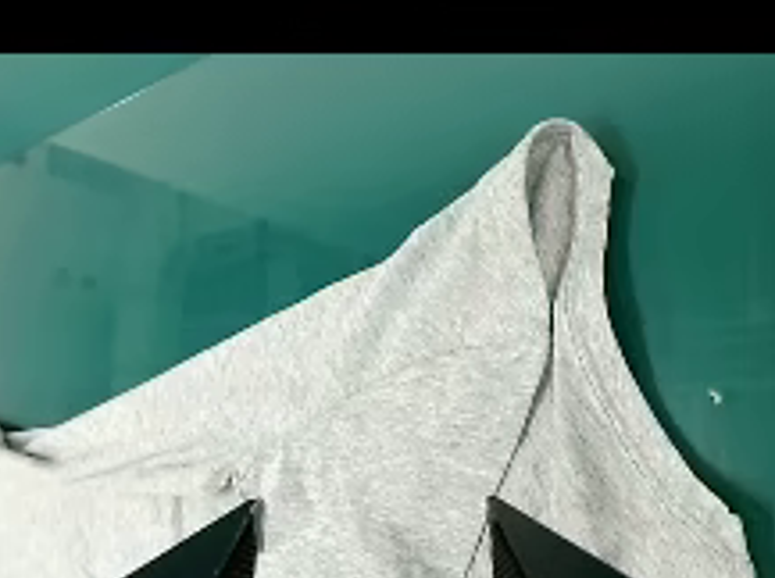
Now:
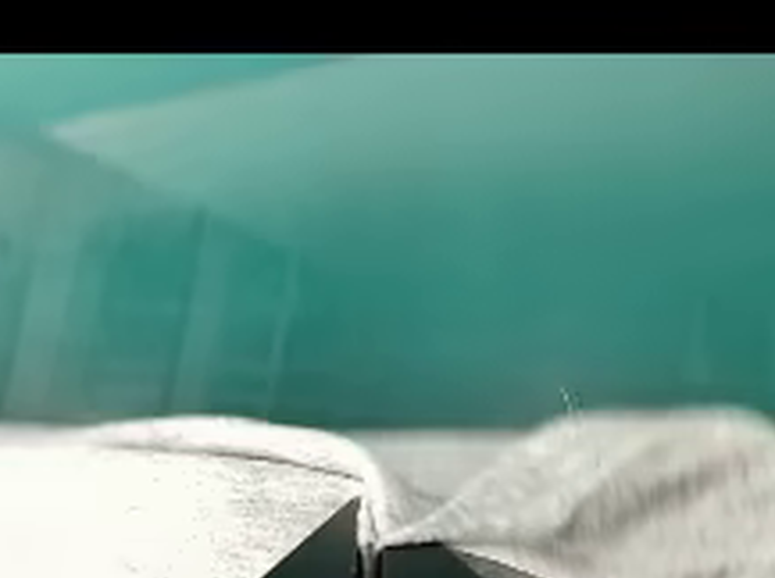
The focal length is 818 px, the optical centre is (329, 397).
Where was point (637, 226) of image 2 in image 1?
[492, 97]
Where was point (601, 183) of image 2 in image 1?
[468, 74]
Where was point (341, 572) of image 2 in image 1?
on the gripper
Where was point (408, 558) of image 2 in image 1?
on the gripper
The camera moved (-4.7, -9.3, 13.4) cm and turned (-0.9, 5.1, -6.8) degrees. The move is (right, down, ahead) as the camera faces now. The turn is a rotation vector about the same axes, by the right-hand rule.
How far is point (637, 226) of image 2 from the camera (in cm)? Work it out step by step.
In image 1: (492, 97)
Lens distortion: small
Corrected for the turn = (492, 97) rotated by (0.9, -5.1, 6.8) degrees = (453, 104)
Parallax in x = 453 - 637 = -184 px
Pixels from centre = 453 - 329 = 124 px
Depth = (focal length × move right - pixels from centre × move ahead) / parallax = (818 × (-4.7) - 124 × 13.4) / (-184) = (-3844.6 - 1661.6) / (-184) = -5506.2 / (-184) = 29.9 cm
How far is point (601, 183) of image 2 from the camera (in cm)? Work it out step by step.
In image 1: (468, 74)
Lens distortion: small
Corrected for the turn = (468, 74) rotated by (0.9, -5.1, 6.8) degrees = (432, 78)
Parallax in x = 432 - 601 = -169 px
Pixels from centre = 432 - 329 = 103 px
Depth = (focal length × move right - pixels from centre × move ahead) / parallax = (818 × (-4.7) - 103 × 13.4) / (-169) = (-3844.6 - 1380.2) / (-169) = -5224.8 / (-169) = 30.9 cm
